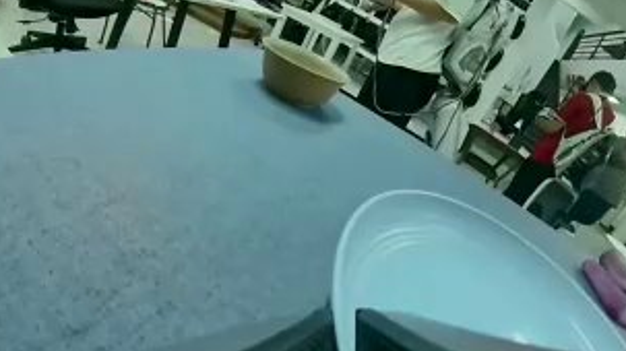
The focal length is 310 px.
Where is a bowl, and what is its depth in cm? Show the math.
Pixel: (298, 75)
Edges: (265, 59), (333, 93)
Size in pixels = sqrt((333 - 265)^2 + (93 - 59)^2) = 76 px
True size: about 8.7 cm
Distance from the camera = focal length * true size / size in pixels = 310 * 8.7 / 76 = 35.5 cm
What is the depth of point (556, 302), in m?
0.202
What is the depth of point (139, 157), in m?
0.163
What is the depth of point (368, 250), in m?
0.178
